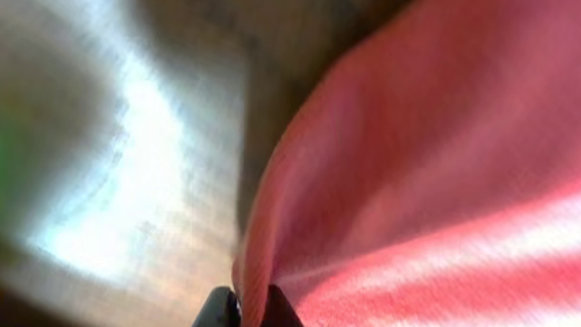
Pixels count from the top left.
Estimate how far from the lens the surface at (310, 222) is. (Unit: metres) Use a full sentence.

From where the picture was taken, the surface at (310, 222) is about 0.095 metres away.

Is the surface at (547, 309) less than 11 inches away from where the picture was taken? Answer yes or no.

Yes.

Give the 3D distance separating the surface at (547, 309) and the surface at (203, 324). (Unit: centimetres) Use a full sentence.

The direct distance between the surface at (547, 309) and the surface at (203, 324) works out to 9.5 centimetres.

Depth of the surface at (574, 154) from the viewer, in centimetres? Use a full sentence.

The camera sees the surface at (574, 154) at a depth of 9.3 centimetres.

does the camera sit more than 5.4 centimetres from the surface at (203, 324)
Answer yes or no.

Yes.

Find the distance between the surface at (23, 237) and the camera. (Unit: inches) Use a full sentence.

Seen from the camera, the surface at (23, 237) lies at a depth of 4.1 inches.

